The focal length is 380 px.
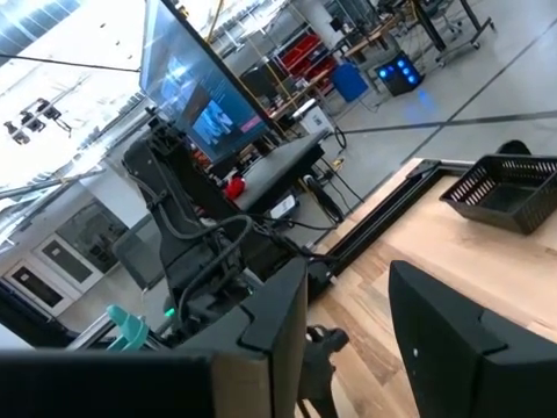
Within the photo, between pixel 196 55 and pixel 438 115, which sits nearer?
pixel 196 55

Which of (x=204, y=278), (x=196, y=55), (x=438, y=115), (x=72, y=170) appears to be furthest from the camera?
(x=72, y=170)

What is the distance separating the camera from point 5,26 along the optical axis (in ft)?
11.014

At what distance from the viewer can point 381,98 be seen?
5.508 meters

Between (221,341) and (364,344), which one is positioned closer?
(221,341)

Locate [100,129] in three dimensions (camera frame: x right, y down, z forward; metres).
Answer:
(-2.065, -0.929, 4.621)

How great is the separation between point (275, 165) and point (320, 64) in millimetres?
4412

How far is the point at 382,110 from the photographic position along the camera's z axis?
16.538 ft

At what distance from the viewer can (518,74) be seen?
3.078 metres

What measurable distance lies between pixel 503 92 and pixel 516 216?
10.458 feet

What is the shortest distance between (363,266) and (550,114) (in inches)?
94.67

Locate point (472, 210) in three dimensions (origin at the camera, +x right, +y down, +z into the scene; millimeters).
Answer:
(288, 3, 533)

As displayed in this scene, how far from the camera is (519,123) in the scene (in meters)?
2.494

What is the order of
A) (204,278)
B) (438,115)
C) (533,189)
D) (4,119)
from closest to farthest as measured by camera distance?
(204,278) < (533,189) < (438,115) < (4,119)

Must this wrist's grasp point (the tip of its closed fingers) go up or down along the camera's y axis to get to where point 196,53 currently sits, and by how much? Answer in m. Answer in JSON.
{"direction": "up", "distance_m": 0.414}

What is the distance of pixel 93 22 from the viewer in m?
3.851

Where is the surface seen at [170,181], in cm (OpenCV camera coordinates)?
(-13.3, -3.4, 48.4)

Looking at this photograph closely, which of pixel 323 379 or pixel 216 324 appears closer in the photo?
pixel 216 324

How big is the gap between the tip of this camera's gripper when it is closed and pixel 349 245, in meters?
0.679

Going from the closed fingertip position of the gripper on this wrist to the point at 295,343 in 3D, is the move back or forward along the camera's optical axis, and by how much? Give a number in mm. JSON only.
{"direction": "back", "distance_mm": 25}

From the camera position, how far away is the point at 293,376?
8.1 centimetres

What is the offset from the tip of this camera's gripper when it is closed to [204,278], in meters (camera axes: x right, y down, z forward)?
(-0.096, 0.052, 0.291)

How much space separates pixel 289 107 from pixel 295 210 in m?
2.056

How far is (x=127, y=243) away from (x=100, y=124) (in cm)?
313.3

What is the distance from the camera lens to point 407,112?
427.2 centimetres

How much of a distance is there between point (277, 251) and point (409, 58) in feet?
15.844

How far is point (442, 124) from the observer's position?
3.355 meters
